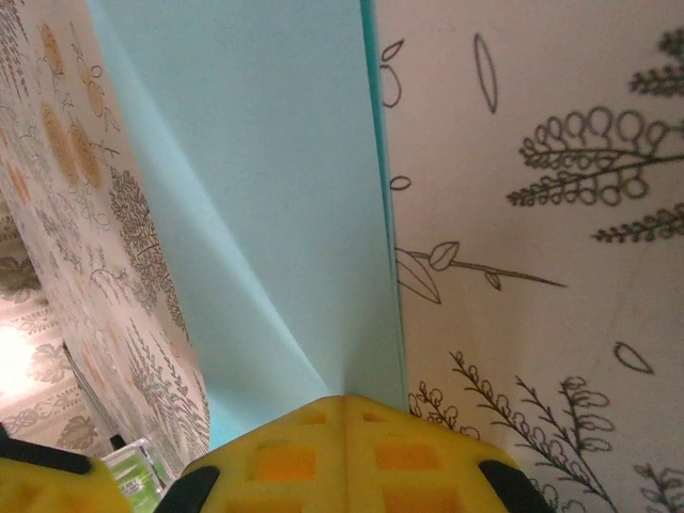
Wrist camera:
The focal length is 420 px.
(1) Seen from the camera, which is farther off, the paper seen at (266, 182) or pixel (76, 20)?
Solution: Pixel (76, 20).
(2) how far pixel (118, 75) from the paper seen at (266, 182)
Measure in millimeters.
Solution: 72 mm.
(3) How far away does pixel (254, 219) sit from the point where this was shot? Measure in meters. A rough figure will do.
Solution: 0.09 m.
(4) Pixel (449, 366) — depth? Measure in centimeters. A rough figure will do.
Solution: 7 cm.
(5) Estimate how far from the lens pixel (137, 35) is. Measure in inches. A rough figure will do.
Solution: 4 in.
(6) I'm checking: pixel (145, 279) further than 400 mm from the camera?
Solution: Nope.
